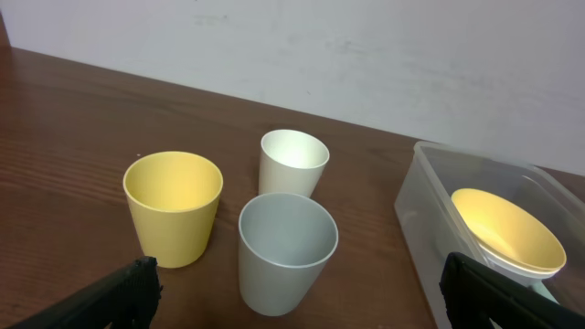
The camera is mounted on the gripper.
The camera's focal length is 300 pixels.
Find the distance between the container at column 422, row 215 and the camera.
about 0.320m

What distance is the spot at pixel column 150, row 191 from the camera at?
about 0.267m

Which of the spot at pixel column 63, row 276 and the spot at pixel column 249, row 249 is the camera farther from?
the spot at pixel column 63, row 276

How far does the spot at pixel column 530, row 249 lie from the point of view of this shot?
about 0.330m

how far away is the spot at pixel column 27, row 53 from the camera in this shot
about 0.555m

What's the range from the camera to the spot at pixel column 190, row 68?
about 0.570m

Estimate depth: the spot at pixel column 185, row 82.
about 0.585m

